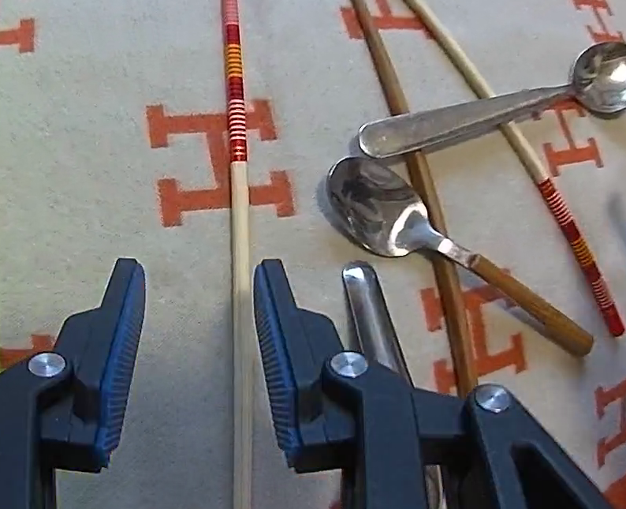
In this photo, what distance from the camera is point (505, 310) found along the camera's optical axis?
19.1 cm

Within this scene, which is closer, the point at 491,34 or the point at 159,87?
the point at 159,87

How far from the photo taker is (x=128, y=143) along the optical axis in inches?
6.12

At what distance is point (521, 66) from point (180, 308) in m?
0.196

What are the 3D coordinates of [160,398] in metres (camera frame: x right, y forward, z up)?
(-0.046, 0.148, -0.049)

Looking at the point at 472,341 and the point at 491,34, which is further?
the point at 491,34

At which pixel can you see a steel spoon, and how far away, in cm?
[514,109], 20.1 cm

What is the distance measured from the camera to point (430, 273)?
18.3 centimetres

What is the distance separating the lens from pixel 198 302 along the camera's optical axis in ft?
0.511

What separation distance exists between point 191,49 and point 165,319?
10.1cm

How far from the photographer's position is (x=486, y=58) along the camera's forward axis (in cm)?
21.1

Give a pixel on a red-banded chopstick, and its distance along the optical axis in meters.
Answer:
(240, 247), 0.159 meters

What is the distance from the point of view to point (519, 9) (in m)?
0.228

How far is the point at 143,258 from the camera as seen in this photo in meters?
0.152

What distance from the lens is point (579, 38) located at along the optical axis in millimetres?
241

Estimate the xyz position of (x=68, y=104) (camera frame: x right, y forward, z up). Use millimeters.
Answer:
(-86, 150, 52)

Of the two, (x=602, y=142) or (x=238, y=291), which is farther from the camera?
(x=602, y=142)

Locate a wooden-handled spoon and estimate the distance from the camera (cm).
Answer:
(419, 231), 17.7 cm

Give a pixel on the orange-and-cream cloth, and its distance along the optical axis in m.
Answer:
[88, 136], 0.151 m

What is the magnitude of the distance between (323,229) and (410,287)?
0.131ft

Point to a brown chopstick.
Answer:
(430, 187)

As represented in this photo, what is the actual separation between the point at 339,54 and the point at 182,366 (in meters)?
0.133
